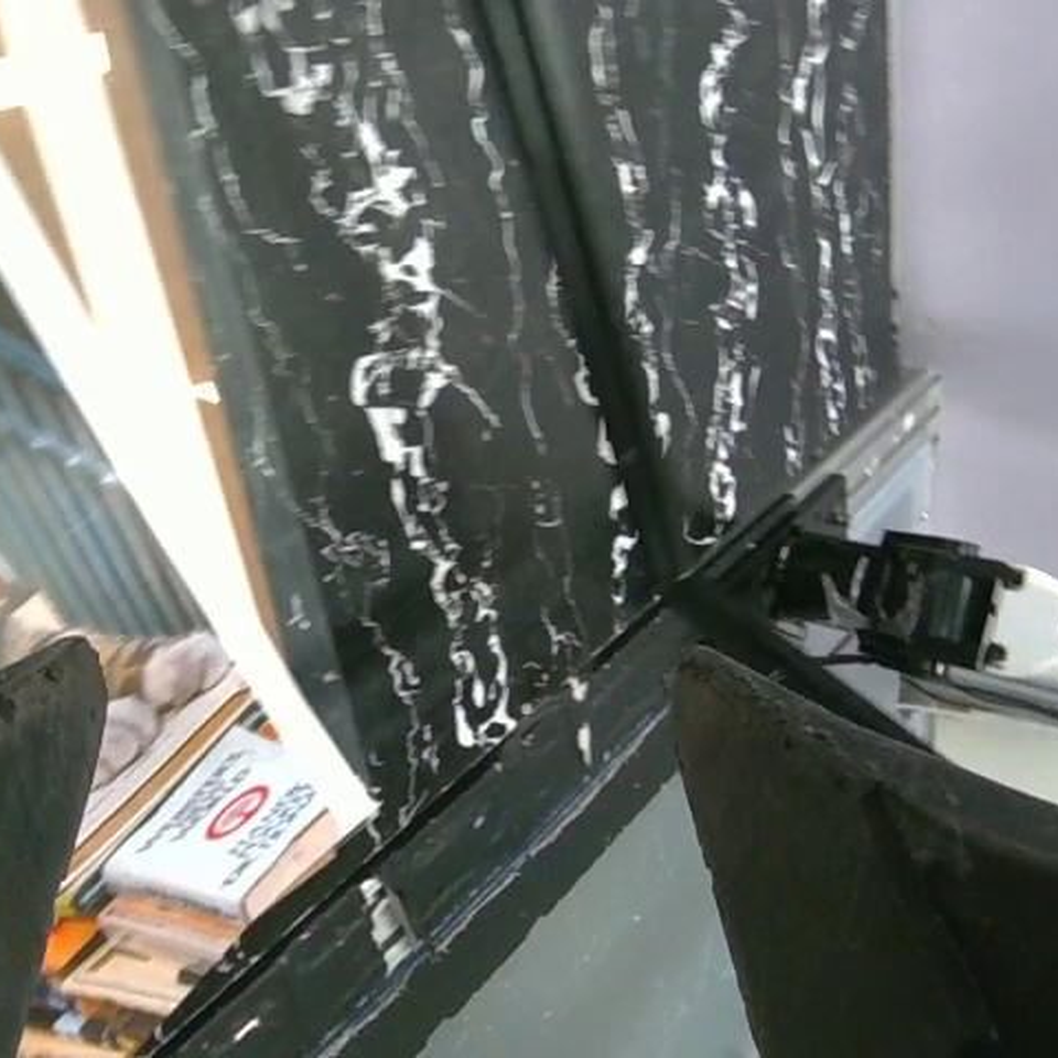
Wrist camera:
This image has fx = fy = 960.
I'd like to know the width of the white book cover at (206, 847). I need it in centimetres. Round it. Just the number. 7
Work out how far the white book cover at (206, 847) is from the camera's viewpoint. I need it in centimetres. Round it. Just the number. 37
